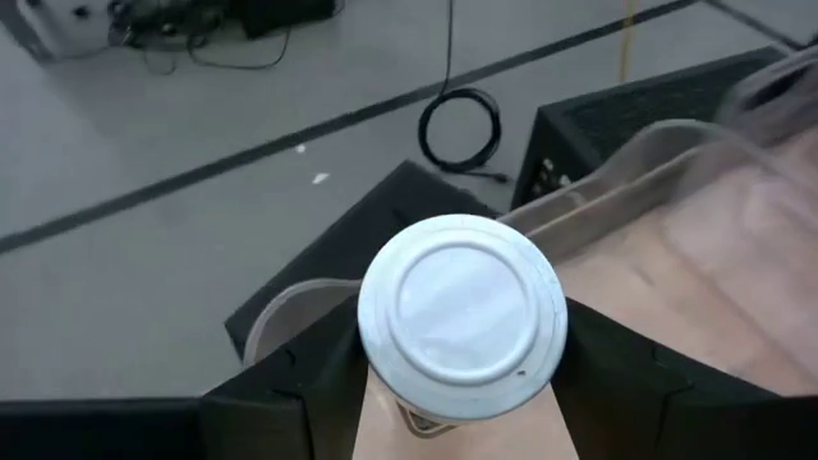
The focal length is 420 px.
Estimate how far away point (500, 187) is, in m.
1.389
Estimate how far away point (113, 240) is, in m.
1.327
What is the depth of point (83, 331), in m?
1.153
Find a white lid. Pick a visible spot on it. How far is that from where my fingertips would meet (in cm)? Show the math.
Where the fingertips would meet: pixel (450, 306), depth ≈ 11.0 cm
White lid: pixel (464, 317), depth ≈ 9.0 cm
Forward = object depth - fingertip depth = 9.0 - 11.0 = -2.0 cm
Right of the fingertips ≈ 0.1 cm
Down from the fingertips ≈ -0.1 cm
Straight-line distance = sqrt(forward^2 + right^2 + down^2) = sqrt((-2.0)^2 + 0.1^2 + (-0.1)^2) = 2.0 cm
